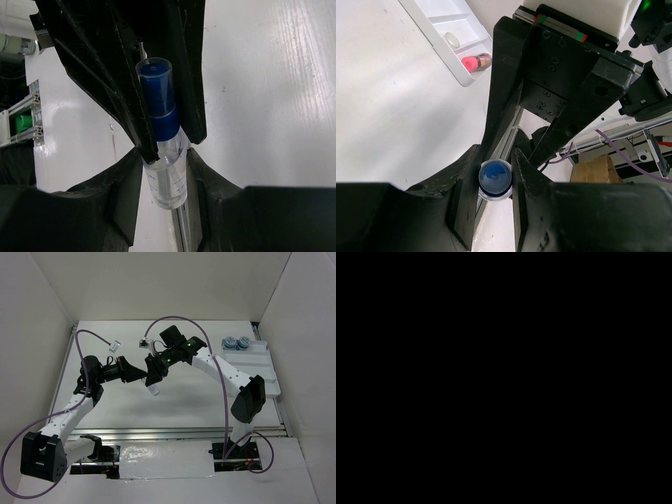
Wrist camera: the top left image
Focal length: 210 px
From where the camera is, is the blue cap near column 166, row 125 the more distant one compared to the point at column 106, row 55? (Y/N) Y
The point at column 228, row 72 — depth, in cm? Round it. Depth: 36 centimeters.
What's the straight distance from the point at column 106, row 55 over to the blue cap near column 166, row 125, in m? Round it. My estimate is 0.05 meters.
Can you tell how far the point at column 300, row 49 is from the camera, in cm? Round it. I'd estimate 30 centimeters.
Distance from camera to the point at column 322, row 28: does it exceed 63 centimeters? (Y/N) N
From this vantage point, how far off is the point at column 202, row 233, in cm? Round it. Somewhere near 7 centimeters.
